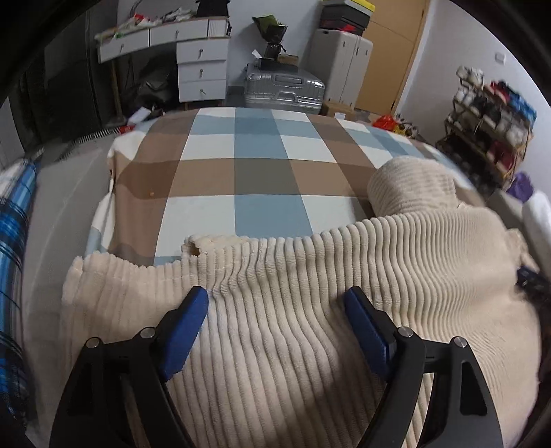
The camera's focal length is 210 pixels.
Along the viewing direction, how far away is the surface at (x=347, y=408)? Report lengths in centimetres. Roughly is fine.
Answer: 7
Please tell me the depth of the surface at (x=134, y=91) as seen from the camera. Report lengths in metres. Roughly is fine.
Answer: 0.87
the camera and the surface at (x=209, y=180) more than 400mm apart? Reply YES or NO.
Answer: NO
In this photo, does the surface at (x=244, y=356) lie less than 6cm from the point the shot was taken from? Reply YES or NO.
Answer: NO
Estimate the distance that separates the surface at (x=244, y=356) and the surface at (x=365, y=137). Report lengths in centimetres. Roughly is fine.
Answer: 34
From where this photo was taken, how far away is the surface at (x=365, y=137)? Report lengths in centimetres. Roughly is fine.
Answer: 30
